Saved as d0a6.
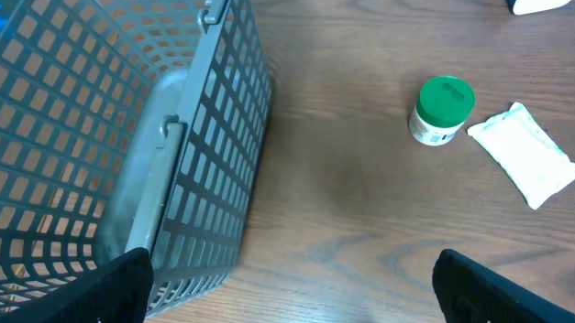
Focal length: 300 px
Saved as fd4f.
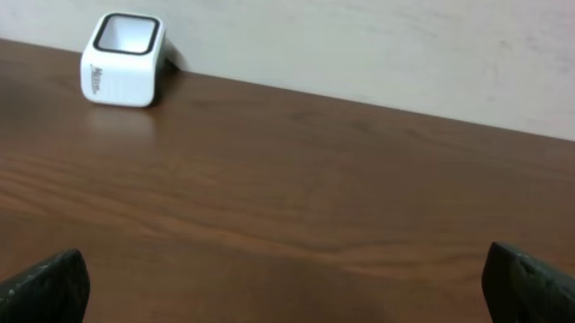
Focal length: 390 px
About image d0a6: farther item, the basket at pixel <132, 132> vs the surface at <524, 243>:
basket at pixel <132, 132>
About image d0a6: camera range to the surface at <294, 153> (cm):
47.0
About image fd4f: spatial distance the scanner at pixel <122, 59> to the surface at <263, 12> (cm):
20.8
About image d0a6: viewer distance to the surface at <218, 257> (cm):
32.8
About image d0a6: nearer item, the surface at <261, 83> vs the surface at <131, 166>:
surface at <261, 83>
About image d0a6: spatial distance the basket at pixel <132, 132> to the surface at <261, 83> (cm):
25.4
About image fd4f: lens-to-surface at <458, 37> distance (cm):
54.7
